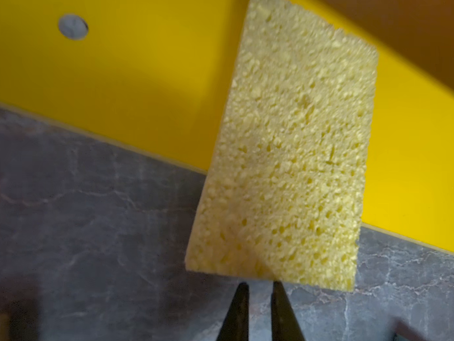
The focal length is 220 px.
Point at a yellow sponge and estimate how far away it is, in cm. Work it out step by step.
Position in the image: (276, 225)
Opposite edges: (268, 278), (305, 10)
Apparent span = sqrt((305 - 268)**2 + (278 - 10)**2) = 271 px
Actual span ~ 11.9 cm
Depth = focal length * actual span / apparent span = 220 * 11.9 / 271 = 9.7 cm
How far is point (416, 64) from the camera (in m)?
0.159
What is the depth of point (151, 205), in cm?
10.2
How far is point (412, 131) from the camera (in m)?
0.150
